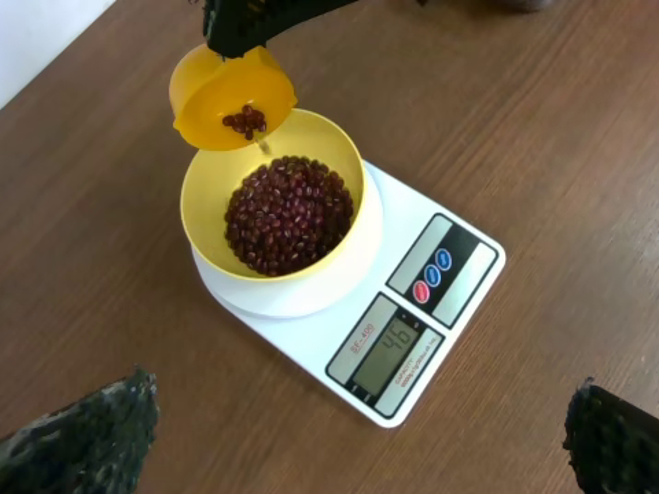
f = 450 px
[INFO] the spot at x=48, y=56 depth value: 18.7 inches.
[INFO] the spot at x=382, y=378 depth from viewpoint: 11.8 inches.
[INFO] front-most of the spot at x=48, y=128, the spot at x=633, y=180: The spot at x=633, y=180.
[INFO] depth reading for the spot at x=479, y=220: 13.4 inches.
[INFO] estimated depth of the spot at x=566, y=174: 13.4 inches.
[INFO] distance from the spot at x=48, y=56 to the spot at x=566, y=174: 20.1 inches.
